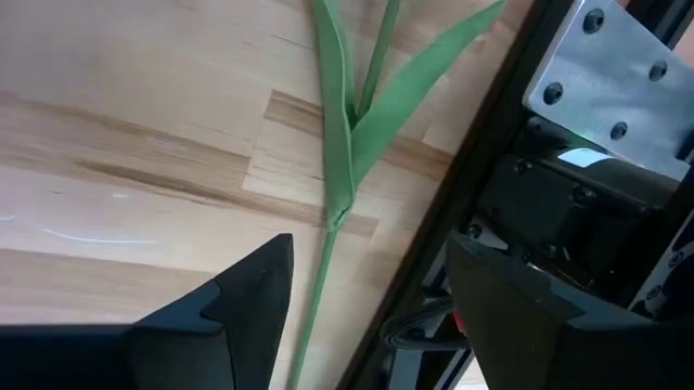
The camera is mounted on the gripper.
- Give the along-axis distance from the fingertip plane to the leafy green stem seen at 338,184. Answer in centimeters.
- 5 cm
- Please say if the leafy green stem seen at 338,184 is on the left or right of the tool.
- left
